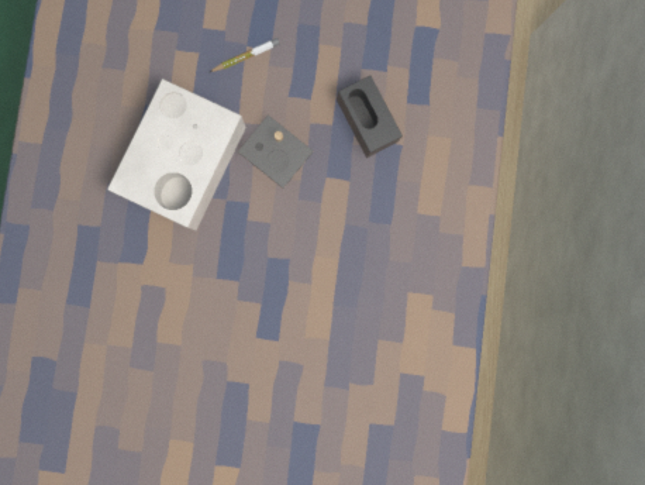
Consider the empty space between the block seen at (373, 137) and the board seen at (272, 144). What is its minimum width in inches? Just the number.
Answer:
2.0
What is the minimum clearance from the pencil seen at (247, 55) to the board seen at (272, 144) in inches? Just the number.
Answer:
2.7
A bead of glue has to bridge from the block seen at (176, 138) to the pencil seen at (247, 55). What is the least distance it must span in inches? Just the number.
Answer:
1.5
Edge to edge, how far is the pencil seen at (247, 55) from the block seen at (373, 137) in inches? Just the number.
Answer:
3.5
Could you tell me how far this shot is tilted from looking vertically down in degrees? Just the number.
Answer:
3
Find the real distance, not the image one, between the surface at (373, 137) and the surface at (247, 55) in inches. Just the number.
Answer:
6.8
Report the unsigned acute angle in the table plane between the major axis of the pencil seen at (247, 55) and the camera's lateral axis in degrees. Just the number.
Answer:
25
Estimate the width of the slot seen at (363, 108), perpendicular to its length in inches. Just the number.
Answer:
0.8
